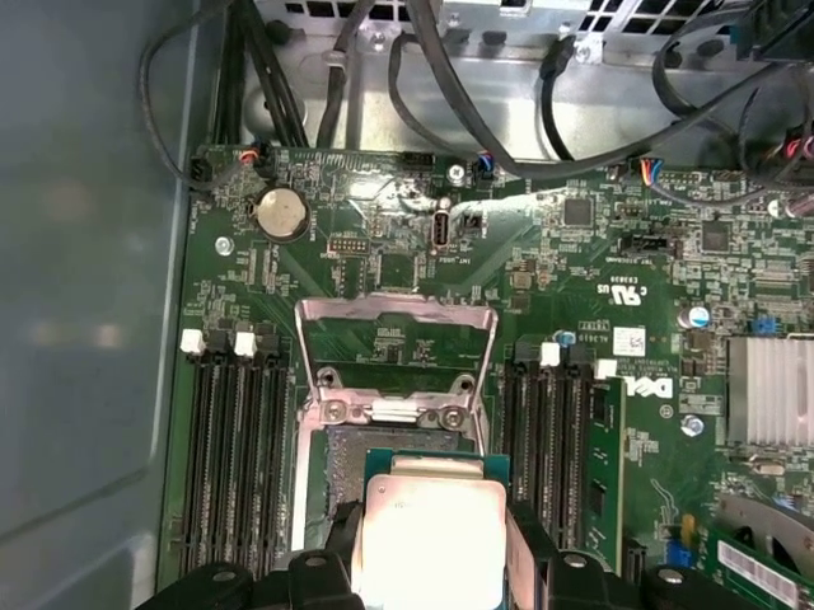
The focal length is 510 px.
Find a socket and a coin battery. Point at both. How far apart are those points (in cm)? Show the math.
Socket: at (333, 464), depth ~ 19.8 cm
Coin battery: at (284, 214), depth ~ 20.4 cm
Difference in the image plane ~ 10.2 cm
Depth difference = 20.4 - 19.8 = 0.6 cm
Total distance = sqrt(difference in the image plane**2 + depth difference**2) = sqrt(10.2**2 + 0.6**2) = 10.2 cm
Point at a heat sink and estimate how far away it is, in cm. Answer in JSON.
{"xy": [770, 388], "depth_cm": 19.5}
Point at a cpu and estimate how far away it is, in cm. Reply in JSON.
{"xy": [425, 534], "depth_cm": 14.8}
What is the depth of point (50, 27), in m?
0.131
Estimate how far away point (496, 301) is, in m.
0.207
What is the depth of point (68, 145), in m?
0.139
